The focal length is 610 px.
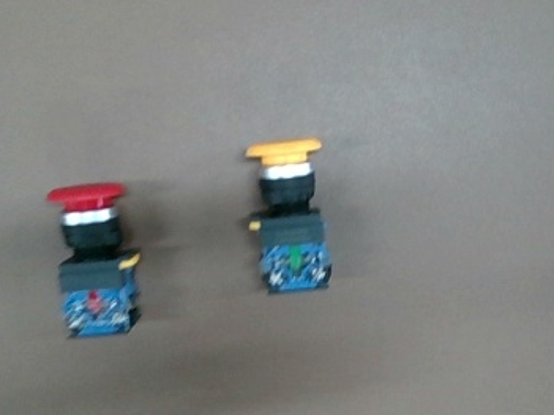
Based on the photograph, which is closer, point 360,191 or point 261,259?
point 261,259

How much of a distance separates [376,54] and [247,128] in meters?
0.081

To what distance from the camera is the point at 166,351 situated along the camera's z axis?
1.136 feet

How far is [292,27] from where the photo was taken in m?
0.333

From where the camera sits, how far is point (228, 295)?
344 millimetres

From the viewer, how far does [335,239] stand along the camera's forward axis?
0.342 m

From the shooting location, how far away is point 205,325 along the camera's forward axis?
345 millimetres

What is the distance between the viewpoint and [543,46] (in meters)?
0.333

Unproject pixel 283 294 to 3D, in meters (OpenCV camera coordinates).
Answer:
(0.004, 0.049, 0.344)

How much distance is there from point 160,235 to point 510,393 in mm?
223

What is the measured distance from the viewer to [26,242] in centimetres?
34.1

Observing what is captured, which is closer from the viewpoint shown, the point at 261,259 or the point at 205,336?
the point at 261,259

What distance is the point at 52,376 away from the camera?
34.7 centimetres

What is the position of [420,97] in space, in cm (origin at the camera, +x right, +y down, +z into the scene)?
(7.9, -6.0, 33.6)

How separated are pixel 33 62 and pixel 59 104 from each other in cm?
2.6

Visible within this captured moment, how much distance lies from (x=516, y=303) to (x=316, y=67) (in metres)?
0.176

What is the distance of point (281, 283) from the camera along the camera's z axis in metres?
0.316

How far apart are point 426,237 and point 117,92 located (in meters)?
0.188

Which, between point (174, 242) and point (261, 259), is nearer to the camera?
point (261, 259)

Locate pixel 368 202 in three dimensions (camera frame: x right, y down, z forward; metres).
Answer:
(0.051, -0.002, 0.341)

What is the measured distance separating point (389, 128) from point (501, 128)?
63 mm
